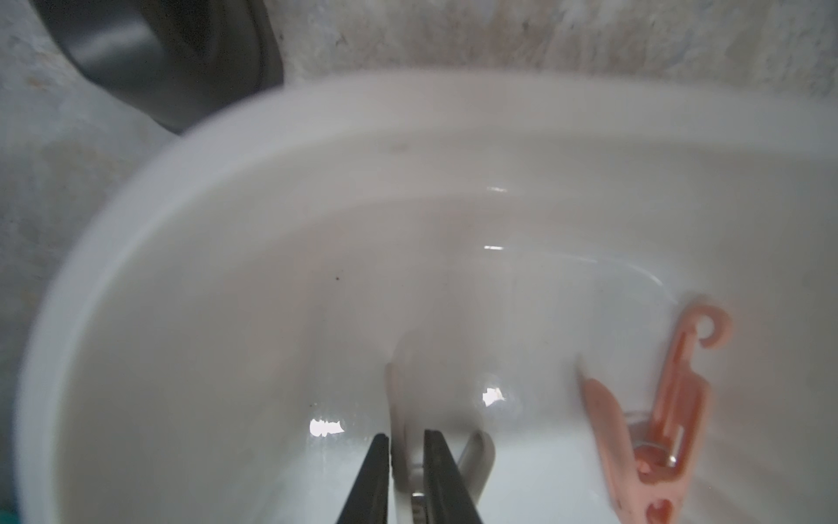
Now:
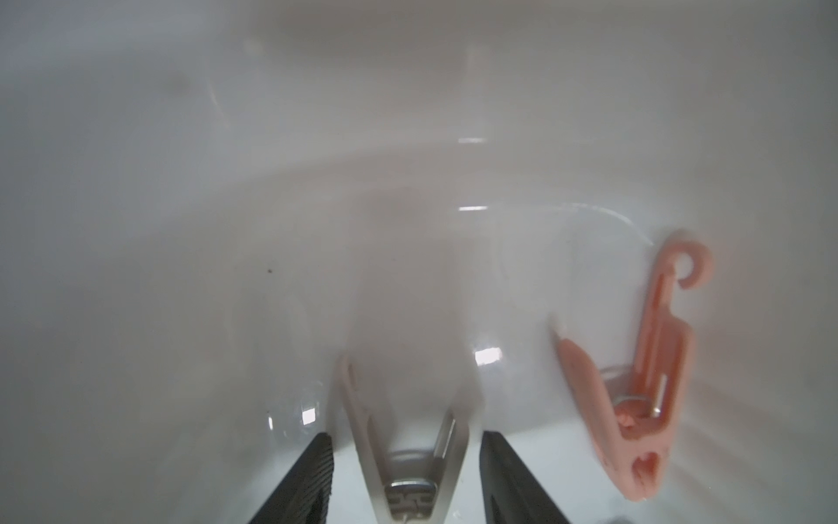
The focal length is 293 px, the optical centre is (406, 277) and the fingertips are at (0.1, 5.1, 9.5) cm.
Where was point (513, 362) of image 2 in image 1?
[536, 395]
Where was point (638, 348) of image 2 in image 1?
[658, 398]
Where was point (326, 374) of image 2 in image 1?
[368, 379]
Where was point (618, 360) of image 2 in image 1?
[638, 407]
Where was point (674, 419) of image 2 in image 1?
[689, 470]
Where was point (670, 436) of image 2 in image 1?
[684, 486]
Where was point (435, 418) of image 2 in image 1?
[459, 437]
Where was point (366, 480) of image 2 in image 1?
[396, 484]
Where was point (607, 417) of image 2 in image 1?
[626, 459]
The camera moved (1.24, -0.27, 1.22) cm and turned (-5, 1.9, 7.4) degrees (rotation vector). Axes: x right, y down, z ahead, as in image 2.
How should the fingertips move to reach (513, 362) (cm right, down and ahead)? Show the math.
Same point in image 1: (536, 395)
Lens distortion: small
Corrected for the turn = (536, 395) rotated by (5, -1.9, -7.4) degrees = (533, 349)
Disparity in x = 533 - 513 = 20 px
Pixels from centre = 533 - 406 = 127 px
Depth = (focal length × move right - pixels from centre × move ahead) / disparity = (293 × 1.24 - 127 × 1.22) / 20 = (363.32 - 154.94) / 20 = 208.38 / 20 = 10.4 cm
Right of the camera ≈ 3.8 cm
Down from the camera ≈ 2.8 cm
From the fingertips = (right, down, depth) - fingertips = (3.8, 2.8, 10.4) - (0.1, 5.1, 9.5) = (3.7, -2.3, 0.9) cm
Is that point where the fingertips would close? no
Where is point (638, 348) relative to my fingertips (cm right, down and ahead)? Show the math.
Same point in image 1: (658, 398)
Lens distortion: small, but non-square pixels can throw off triangulation
Estimated depth ≈ 9.4 cm
Right of the camera ≈ 7.5 cm
Down from the camera ≈ 2.1 cm
From the fingertips = (right, down, depth) - fingertips = (7.5, 2.1, 9.4) - (0.1, 5.1, 9.5) = (7.4, -3.0, -0.1) cm
Is that point where the fingertips would close? no
